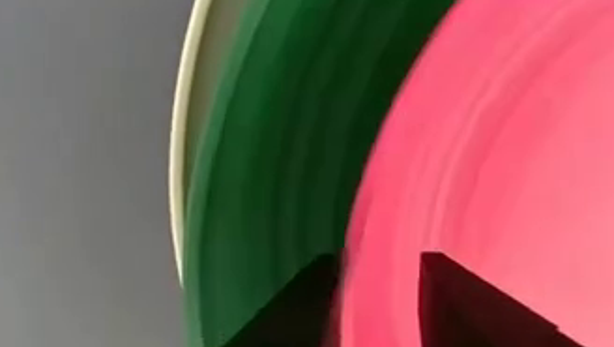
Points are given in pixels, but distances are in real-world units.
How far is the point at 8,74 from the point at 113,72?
0.021 meters

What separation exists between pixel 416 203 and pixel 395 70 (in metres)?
0.030

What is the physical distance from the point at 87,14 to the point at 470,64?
0.080 metres

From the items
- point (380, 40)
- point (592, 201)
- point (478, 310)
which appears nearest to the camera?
point (478, 310)

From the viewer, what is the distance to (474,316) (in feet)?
0.258

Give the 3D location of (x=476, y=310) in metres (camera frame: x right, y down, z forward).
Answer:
(0.023, 0.018, 0.080)

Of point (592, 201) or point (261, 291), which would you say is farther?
point (592, 201)

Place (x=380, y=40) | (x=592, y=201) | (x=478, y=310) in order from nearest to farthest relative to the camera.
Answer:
(x=478, y=310)
(x=380, y=40)
(x=592, y=201)

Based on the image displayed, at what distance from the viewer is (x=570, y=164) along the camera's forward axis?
0.469 ft

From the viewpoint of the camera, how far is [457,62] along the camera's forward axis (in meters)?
0.124

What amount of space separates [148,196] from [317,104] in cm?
4.9

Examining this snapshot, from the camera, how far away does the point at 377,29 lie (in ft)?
0.380

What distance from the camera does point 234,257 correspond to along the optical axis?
0.390 ft

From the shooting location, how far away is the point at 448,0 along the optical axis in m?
0.118

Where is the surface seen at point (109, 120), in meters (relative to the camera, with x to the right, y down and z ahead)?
(-0.043, -0.011, 0.133)

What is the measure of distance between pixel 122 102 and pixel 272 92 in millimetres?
38

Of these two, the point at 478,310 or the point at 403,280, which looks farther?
the point at 403,280

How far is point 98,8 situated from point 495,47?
83 millimetres

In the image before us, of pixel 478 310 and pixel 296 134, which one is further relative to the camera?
pixel 296 134

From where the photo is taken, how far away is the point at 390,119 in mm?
122

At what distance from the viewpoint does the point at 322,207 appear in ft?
0.403

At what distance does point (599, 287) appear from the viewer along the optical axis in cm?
15.3

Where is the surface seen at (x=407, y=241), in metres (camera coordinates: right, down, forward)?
(0.022, 0.015, 0.132)
